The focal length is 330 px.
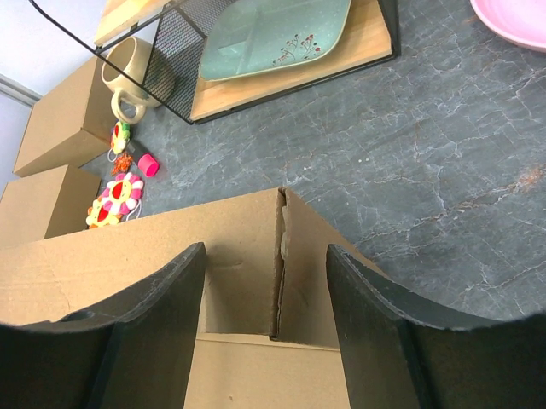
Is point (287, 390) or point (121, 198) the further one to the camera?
point (121, 198)

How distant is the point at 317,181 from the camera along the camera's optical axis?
1.136 ft

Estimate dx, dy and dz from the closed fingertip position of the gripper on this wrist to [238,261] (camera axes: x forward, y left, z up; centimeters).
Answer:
(-1.2, 1.2, -0.2)

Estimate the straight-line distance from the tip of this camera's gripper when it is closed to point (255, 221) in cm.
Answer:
1.7

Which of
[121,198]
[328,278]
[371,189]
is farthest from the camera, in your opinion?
[121,198]

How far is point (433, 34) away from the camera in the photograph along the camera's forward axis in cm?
32.7

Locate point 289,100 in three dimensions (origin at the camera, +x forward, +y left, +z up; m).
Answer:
(0.405, -0.022, 0.127)

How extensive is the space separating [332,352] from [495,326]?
10.53 inches

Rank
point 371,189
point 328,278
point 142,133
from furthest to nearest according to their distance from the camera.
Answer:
1. point 142,133
2. point 371,189
3. point 328,278

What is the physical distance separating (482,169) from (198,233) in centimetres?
23.4

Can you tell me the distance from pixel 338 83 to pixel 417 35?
0.09 meters

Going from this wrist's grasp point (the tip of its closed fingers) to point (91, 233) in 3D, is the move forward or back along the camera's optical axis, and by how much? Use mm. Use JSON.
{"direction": "forward", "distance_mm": 56}

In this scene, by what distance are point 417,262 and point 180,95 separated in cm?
44.5

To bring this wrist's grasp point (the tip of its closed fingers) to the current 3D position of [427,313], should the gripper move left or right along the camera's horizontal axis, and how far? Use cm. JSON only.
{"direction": "right", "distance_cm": 3.7}

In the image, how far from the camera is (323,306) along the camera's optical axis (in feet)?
0.52

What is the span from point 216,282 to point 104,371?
0.08m

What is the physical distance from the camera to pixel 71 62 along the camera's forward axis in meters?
0.69

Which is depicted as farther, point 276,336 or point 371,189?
point 371,189

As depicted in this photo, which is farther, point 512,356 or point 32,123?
point 32,123

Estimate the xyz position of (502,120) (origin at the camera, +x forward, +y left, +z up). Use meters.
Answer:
(0.269, -0.188, 0.069)

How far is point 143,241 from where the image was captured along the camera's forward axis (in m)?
0.17

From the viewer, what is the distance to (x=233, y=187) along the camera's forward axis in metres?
0.41

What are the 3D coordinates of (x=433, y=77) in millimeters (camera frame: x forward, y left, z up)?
(313, -154, 122)

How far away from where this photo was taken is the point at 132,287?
96mm

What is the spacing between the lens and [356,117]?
0.35 metres

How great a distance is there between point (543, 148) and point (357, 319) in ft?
0.80

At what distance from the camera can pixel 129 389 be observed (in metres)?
0.07
